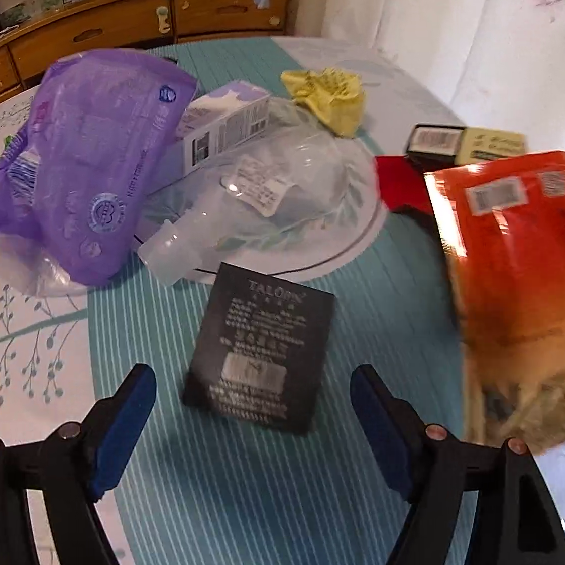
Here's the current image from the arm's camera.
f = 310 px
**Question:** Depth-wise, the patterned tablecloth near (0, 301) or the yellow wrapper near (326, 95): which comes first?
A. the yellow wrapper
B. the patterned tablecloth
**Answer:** B

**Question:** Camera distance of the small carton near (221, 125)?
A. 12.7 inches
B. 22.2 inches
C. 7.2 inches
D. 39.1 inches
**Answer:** C

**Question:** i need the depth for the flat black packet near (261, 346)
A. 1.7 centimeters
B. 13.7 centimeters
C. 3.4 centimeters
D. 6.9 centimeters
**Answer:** B

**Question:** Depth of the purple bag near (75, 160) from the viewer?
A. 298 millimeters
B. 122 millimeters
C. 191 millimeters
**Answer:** B

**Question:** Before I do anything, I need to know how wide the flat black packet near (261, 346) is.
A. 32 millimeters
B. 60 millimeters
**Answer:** B

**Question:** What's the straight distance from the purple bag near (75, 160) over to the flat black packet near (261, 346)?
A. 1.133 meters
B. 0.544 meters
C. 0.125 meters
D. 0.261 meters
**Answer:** C

